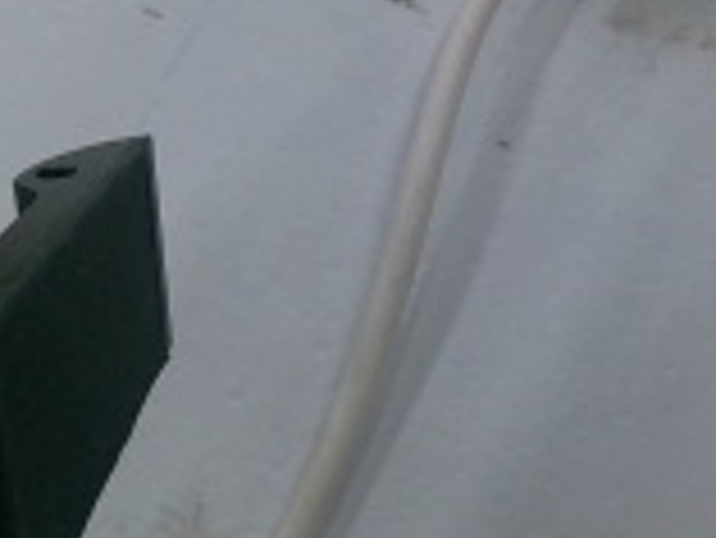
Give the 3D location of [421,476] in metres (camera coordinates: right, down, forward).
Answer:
(0.012, 0.039, 0.190)

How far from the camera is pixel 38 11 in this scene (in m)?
0.235

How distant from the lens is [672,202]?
0.195m

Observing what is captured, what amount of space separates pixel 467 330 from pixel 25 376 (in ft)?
0.414

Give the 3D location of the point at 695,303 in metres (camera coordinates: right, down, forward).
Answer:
(0.066, 0.007, 0.189)

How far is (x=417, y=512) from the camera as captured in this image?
189mm

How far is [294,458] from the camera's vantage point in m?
0.196

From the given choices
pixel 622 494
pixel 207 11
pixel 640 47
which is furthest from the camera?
pixel 207 11

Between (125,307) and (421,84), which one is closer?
(125,307)

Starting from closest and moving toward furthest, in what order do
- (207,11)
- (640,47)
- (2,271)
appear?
1. (2,271)
2. (640,47)
3. (207,11)

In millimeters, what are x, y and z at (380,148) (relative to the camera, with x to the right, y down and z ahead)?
(5, -26, 209)

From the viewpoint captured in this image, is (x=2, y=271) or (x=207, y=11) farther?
(x=207, y=11)

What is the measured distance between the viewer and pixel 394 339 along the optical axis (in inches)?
7.75

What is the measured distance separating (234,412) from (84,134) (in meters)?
0.073

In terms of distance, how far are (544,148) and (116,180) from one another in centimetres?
12.4

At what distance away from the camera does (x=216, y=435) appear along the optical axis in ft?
0.656

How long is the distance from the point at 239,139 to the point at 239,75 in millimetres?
16

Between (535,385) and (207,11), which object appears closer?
(535,385)

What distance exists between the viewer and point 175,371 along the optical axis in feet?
0.672

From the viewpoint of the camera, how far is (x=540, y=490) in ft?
0.609

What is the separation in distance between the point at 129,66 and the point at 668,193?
0.401ft

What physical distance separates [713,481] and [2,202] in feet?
0.519

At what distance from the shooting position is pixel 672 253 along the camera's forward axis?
192mm
